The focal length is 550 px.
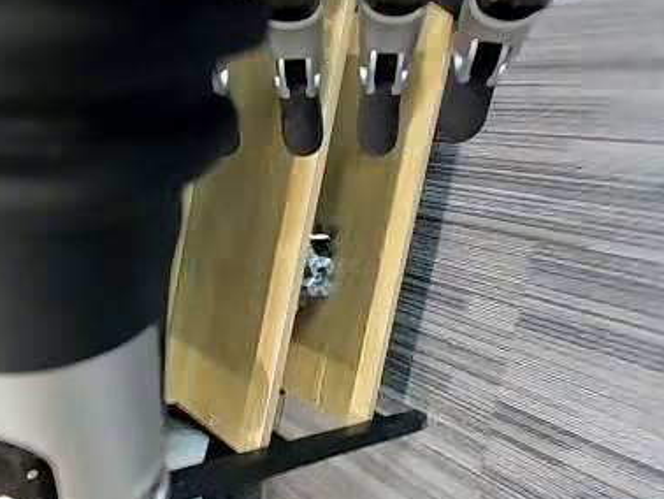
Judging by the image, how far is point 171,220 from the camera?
0.209ft

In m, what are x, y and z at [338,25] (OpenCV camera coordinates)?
(0.005, -0.219, 0.543)

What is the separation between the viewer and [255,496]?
37.32 inches

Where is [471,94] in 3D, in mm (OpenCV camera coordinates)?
(39, -44, 161)

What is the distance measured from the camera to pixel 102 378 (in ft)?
0.207

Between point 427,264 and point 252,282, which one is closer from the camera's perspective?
point 252,282

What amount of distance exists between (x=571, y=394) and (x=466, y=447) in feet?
0.485

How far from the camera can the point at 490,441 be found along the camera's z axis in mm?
690

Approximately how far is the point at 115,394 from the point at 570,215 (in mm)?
660

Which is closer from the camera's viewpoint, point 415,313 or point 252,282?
point 252,282

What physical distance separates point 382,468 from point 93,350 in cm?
78.9

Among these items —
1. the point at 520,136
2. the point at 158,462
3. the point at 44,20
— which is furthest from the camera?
the point at 520,136

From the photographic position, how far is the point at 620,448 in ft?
1.972

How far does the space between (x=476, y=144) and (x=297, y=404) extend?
1.597ft

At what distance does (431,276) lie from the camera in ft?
2.491

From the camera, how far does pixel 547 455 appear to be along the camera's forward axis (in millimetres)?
647

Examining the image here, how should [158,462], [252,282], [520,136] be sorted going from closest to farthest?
[158,462]
[252,282]
[520,136]

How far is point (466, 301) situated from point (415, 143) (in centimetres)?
21.1

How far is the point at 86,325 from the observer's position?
5.9cm

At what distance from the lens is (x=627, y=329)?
60.7cm

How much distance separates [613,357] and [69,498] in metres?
0.642

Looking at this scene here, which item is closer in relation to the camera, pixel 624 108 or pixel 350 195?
pixel 624 108

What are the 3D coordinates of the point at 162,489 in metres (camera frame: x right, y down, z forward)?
(-0.026, 0.037, 0.082)
